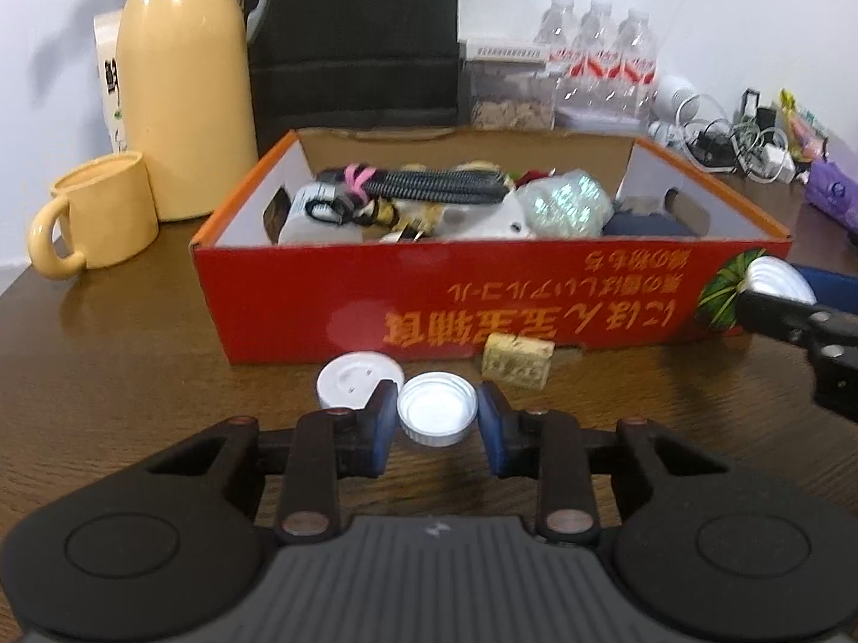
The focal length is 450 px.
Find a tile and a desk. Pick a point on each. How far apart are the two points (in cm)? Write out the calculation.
Tile: pixel (518, 364), depth ≈ 20.8 cm
Desk: pixel (110, 361), depth ≈ 21.6 cm
Offset across the image ≈ 23.4 cm
Depth offset = 21.6 − 20.8 = 0.8 cm
Straight-line distance = √(offset across the image² + depth offset²) = √(23.4² + 0.8²) = 23.4 cm
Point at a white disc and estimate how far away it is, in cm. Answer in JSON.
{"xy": [358, 379], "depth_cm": 20.2}
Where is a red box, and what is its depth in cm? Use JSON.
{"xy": [322, 299], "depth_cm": 19.9}
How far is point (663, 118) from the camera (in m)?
0.62
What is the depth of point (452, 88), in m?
0.50
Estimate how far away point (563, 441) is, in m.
0.09
